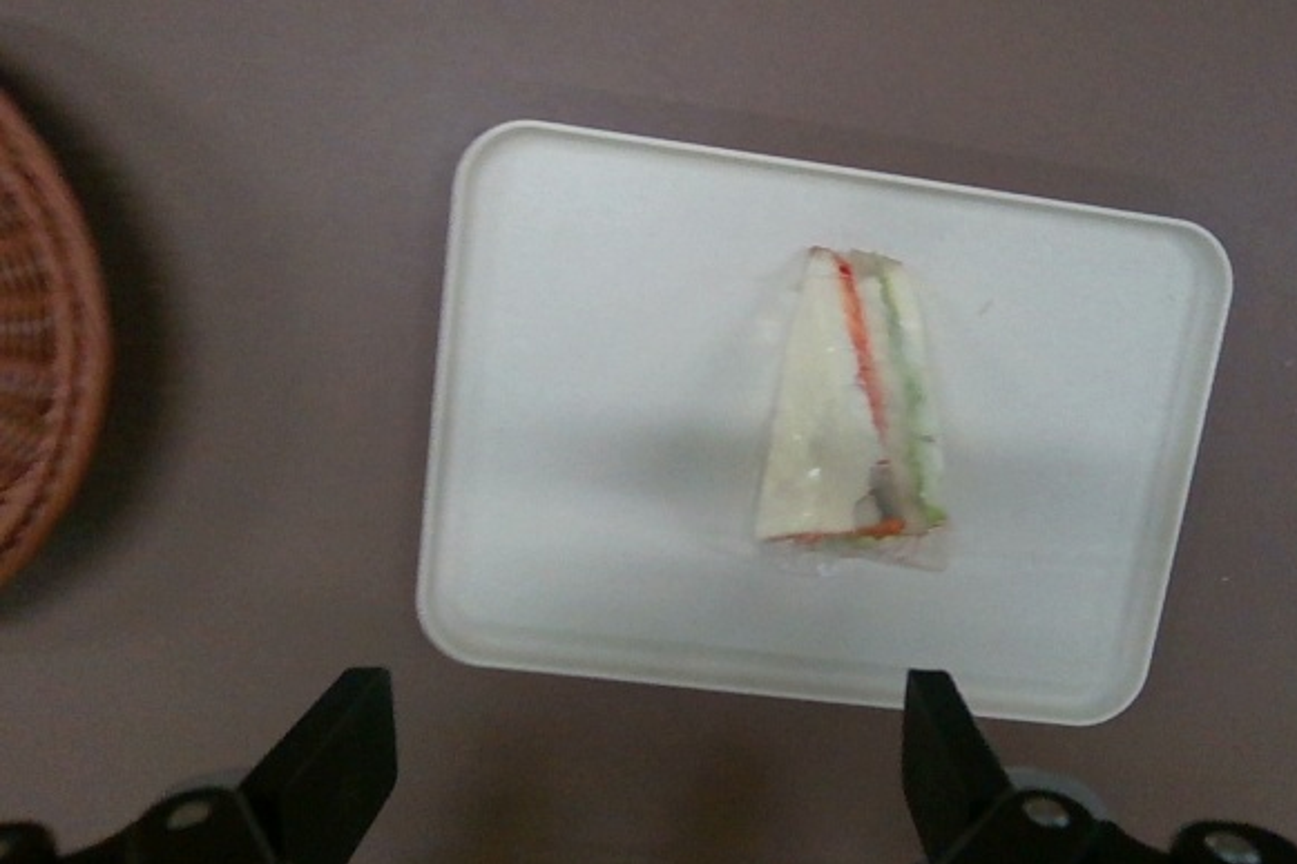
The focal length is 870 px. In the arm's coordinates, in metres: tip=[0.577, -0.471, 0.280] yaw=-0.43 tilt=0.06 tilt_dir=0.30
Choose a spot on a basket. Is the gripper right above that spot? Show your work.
Basket: at (41, 358)
Spot straight below the gripper: (669, 440)
Offset right in the picture ≈ -0.285 m
Offset up in the picture ≈ 0.046 m
Picture right, in the arm's axes = (cos(yaw), sin(yaw)) = (cos(-0.43), sin(-0.43)) = (0.909, -0.417)
Picture up, in the arm's axes = (-sin(yaw), cos(yaw)) = (0.417, 0.909)
Move = offset right · picture right + offset up · picture up = -0.285 · (0.909, -0.417) + 0.046 · (0.417, 0.909) = (-0.240, 0.161) m
Target = tip + move = (0.577, -0.471) + (-0.240, 0.161) = (0.337, -0.310) m
Length of the move = √((-0.240)² + 0.161²) = 0.289 m
Lined up (within 0.02 m)? 0.289 ≥ 0.02, so no
